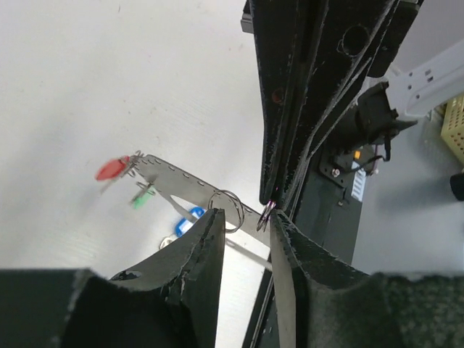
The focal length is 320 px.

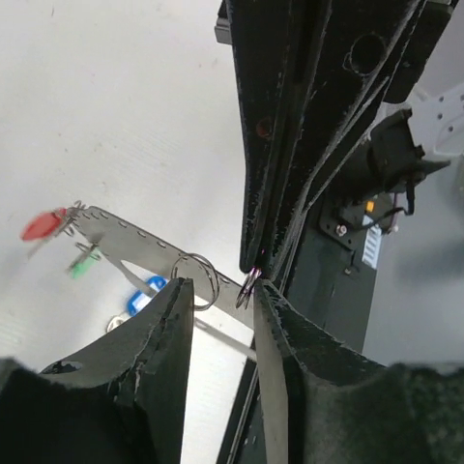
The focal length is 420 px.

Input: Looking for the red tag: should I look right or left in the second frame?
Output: left
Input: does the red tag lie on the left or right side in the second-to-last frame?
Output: left
